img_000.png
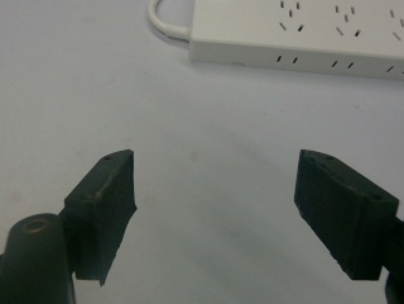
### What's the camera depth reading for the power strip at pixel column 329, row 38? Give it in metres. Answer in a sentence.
From the lens, the power strip at pixel column 329, row 38 is about 0.211 metres away.

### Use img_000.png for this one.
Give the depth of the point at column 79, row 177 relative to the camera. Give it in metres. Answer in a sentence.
The point at column 79, row 177 lies at roughly 0.181 metres from the camera.

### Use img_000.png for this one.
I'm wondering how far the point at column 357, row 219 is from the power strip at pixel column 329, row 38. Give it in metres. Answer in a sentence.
In the real scene, the power strip at pixel column 329, row 38 and the point at column 357, row 219 are separated by 0.182 metres, point to point.

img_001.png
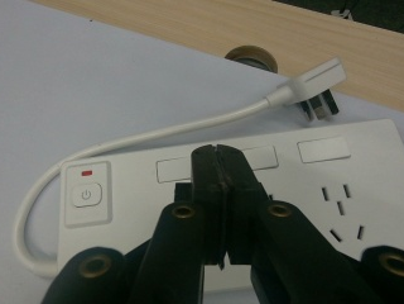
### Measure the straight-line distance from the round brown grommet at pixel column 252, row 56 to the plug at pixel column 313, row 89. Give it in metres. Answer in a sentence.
A string stretched from the round brown grommet at pixel column 252, row 56 to the plug at pixel column 313, row 89 would measure 0.093 metres.

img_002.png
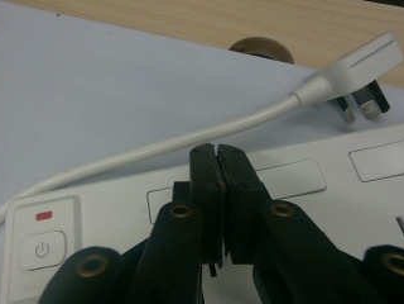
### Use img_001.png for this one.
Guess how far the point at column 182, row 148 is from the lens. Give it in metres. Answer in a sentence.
The distance from the camera to the point at column 182, row 148 comes out to 0.172 metres.

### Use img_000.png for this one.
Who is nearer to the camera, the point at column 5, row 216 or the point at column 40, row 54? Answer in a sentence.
Depth-wise, of the point at column 5, row 216 and the point at column 40, row 54, the nearer is the point at column 5, row 216.

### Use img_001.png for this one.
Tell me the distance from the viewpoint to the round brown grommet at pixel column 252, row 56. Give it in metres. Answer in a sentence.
From the lens, the round brown grommet at pixel column 252, row 56 is about 0.253 metres away.

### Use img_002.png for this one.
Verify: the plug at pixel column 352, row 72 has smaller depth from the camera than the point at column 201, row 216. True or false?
false

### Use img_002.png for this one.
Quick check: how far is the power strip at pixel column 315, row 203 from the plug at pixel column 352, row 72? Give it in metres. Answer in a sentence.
The plug at pixel column 352, row 72 lies at a distance from the power strip at pixel column 315, row 203 of about 0.062 metres.

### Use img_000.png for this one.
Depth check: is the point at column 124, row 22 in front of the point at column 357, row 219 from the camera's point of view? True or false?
false

